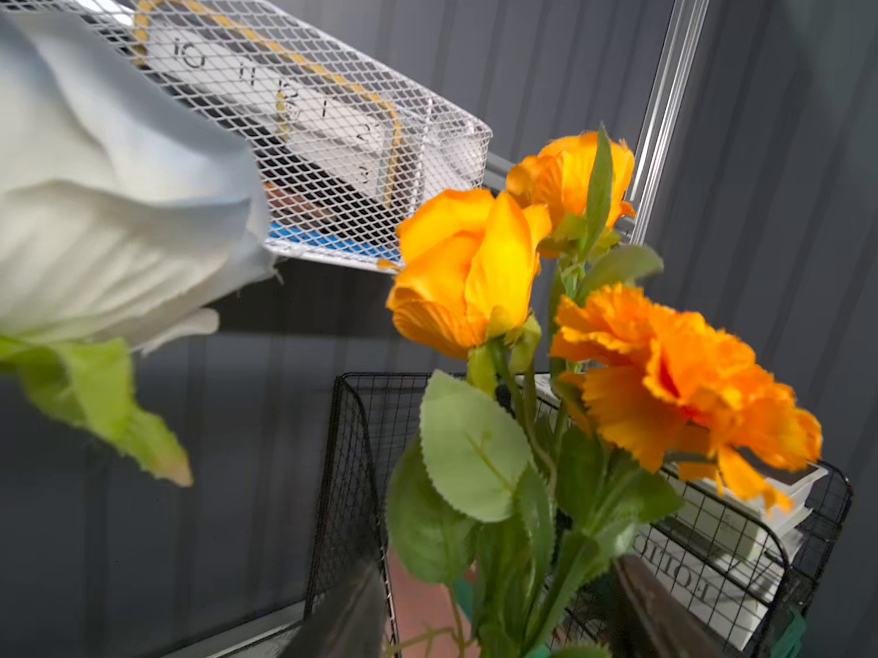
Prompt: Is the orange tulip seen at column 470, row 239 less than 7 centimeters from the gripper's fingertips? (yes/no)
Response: No.

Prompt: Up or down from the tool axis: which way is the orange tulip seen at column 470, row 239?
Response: Up.

